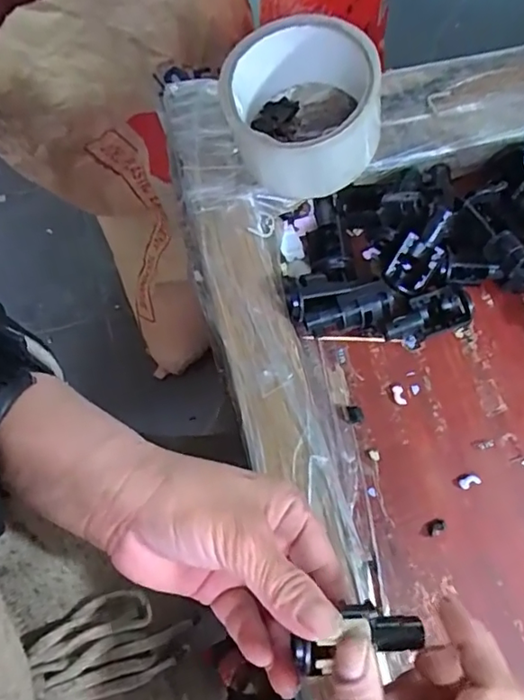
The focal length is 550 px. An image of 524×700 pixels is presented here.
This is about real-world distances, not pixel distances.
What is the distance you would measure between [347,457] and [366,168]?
17.5 cm

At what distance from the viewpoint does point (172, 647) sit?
303 mm

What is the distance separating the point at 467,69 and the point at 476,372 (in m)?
0.20

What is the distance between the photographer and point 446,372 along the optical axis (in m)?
0.33

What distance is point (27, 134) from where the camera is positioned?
2.148ft

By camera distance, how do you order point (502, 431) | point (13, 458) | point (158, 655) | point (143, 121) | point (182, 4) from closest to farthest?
1. point (13, 458)
2. point (158, 655)
3. point (502, 431)
4. point (182, 4)
5. point (143, 121)

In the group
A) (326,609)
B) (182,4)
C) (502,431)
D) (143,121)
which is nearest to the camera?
(326,609)

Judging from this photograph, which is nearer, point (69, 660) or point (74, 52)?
point (69, 660)

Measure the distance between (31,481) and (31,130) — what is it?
53.8 centimetres

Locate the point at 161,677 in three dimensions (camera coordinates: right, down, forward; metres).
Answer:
(-0.052, 0.172, 0.286)

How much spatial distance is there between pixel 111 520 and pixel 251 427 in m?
0.10

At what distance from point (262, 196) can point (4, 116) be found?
389 millimetres

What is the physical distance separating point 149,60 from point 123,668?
59.9 centimetres

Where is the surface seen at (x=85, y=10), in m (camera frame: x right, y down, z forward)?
(-0.159, -0.306, 0.520)

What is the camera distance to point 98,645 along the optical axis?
256mm

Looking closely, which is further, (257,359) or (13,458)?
(257,359)

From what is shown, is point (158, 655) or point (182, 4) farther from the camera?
point (182, 4)

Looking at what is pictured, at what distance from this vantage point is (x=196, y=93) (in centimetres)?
37.3

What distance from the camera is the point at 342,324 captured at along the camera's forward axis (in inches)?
12.92

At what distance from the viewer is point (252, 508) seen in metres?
0.23

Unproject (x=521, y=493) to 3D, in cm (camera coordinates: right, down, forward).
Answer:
(15.0, 8.3, 31.1)

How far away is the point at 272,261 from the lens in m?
0.34

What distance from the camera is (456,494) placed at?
12.22 inches
